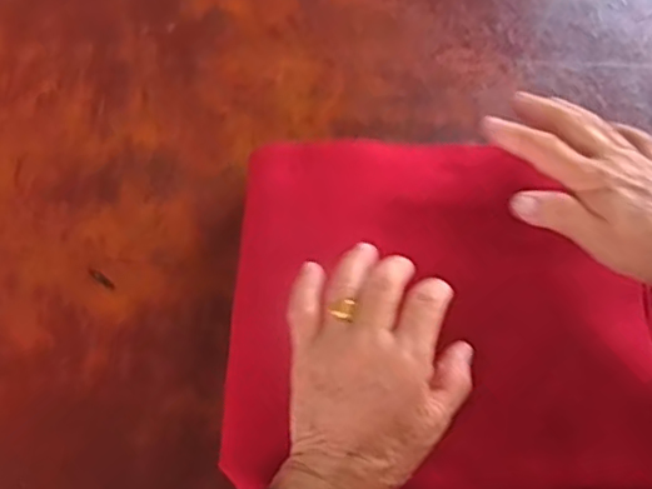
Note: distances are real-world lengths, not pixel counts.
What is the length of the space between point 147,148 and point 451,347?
11.53 inches

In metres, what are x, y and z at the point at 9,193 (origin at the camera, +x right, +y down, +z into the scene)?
(-0.240, -0.039, 0.524)

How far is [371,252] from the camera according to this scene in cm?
41.7

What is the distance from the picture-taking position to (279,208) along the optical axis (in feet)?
1.584

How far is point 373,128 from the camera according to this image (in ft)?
1.870

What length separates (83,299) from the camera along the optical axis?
486 mm

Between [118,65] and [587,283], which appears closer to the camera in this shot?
[587,283]

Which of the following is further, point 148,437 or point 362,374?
point 148,437

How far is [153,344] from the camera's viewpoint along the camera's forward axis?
473mm

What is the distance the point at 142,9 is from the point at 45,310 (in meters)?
0.291

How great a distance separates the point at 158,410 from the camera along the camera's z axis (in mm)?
451

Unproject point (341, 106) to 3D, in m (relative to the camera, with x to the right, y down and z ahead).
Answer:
(0.011, -0.111, 0.577)

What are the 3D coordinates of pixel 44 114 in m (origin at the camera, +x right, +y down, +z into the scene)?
(-0.226, -0.104, 0.558)

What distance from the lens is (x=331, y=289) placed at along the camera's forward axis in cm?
39.6

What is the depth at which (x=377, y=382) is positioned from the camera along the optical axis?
0.360 metres

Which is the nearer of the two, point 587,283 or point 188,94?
point 587,283

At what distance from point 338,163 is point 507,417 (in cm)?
20.3

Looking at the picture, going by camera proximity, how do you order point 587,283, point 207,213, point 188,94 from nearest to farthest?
1. point 587,283
2. point 207,213
3. point 188,94

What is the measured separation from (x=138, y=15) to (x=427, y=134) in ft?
0.895

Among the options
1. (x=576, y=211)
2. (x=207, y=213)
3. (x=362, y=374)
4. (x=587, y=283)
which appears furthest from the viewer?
(x=207, y=213)

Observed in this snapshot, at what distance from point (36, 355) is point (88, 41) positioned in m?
0.280

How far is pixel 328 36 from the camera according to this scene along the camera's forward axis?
0.613m

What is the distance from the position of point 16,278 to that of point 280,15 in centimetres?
31.7
